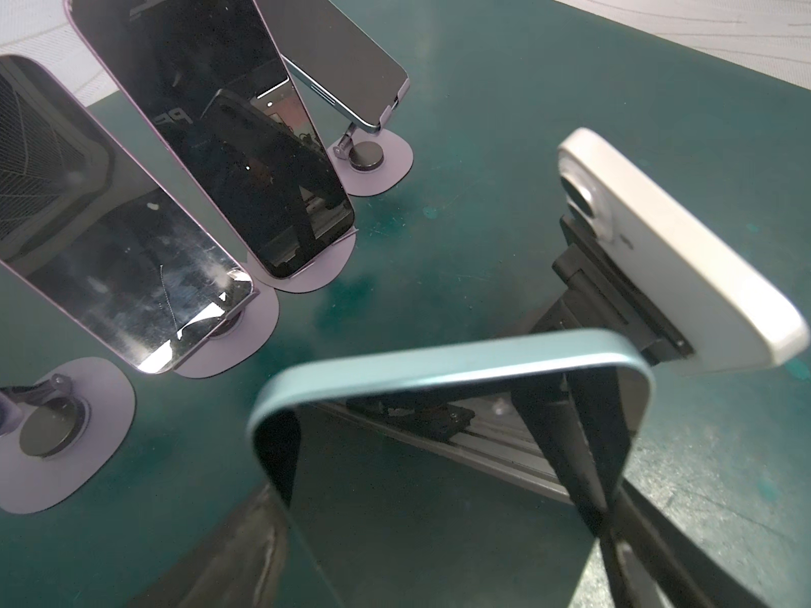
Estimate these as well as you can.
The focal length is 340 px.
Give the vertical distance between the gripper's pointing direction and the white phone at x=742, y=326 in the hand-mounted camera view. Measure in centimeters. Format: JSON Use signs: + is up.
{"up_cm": 5.0}
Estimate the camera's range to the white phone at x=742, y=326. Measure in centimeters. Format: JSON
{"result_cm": 7.1}
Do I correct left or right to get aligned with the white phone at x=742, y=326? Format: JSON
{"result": "right"}
